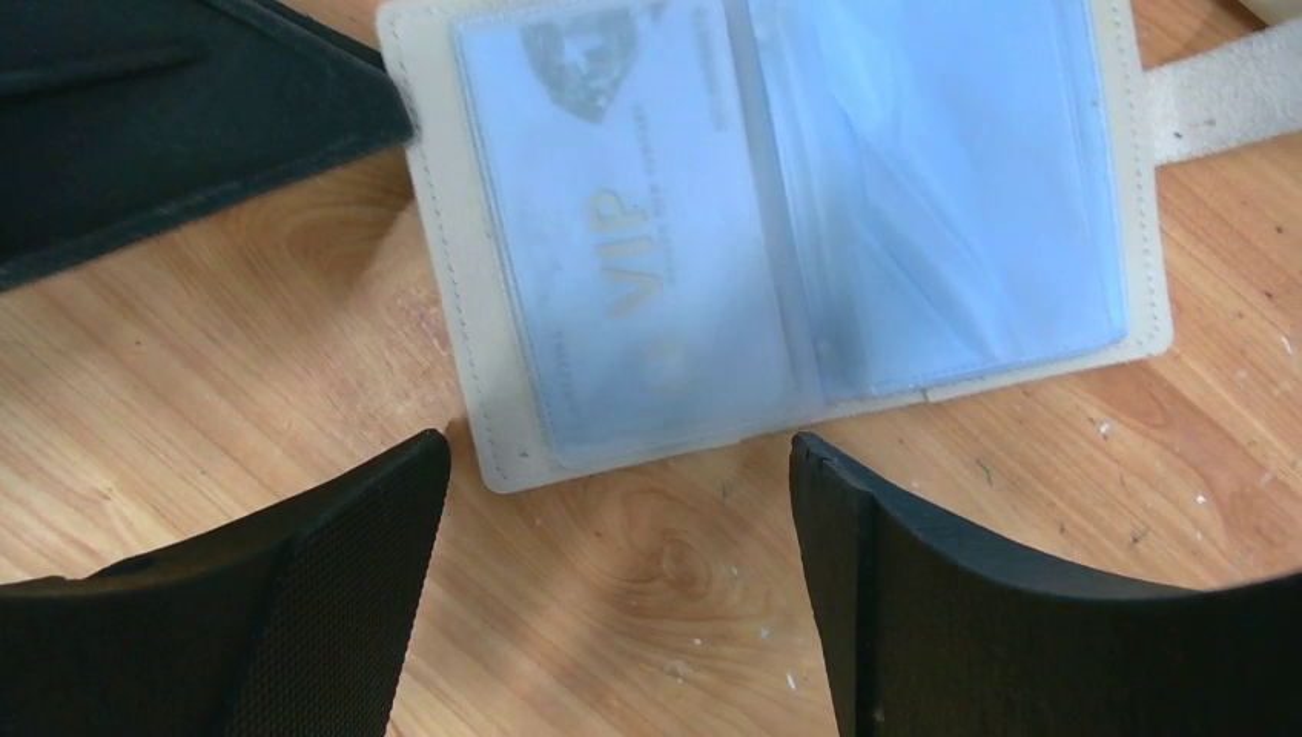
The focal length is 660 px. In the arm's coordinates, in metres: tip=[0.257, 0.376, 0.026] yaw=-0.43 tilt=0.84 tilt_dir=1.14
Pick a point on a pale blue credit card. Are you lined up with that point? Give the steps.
Pale blue credit card: at (608, 123)
Spot straight below the gripper: (618, 451)
Gap right in the picture ≈ -0.002 m
Gap up in the picture ≈ 0.071 m
Picture right, in the arm's axes = (cos(yaw), sin(yaw)) = (cos(-0.43), sin(-0.43)) = (0.909, -0.417)
Picture up, in the arm's axes = (-sin(yaw), cos(yaw)) = (0.417, 0.909)
Move = gap right * picture right + gap up * picture up = -0.002 * (0.909, -0.417) + 0.071 * (0.417, 0.909) = (0.028, 0.065) m
New position = tip + move = (0.257, 0.376) + (0.028, 0.065) = (0.285, 0.441) m
Length of the move = sqrt(0.028^2 + 0.065^2) = 0.071 m
Lined up (within 0.02 m)? 0.071 >= 0.02, so no
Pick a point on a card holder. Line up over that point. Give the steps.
Card holder: at (788, 221)
Spot straight below the gripper: (618, 451)
Gap right in the picture ≈ 0.037 m
Gap up in the picture ≈ 0.051 m
Picture right, in the arm's axes = (cos(yaw), sin(yaw)) = (cos(-0.43), sin(-0.43)) = (0.909, -0.417)
Picture up, in the arm's axes = (-sin(yaw), cos(yaw)) = (0.417, 0.909)
Move = gap right * picture right + gap up * picture up = 0.037 * (0.909, -0.417) + 0.051 * (0.417, 0.909) = (0.055, 0.031) m
New position = tip + move = (0.257, 0.376) + (0.055, 0.031) = (0.312, 0.407) m
Length of the move = sqrt(0.055^2 + 0.031^2) = 0.063 m
Lined up before moving (within 0.02 m)? 0.063 >= 0.02, so no
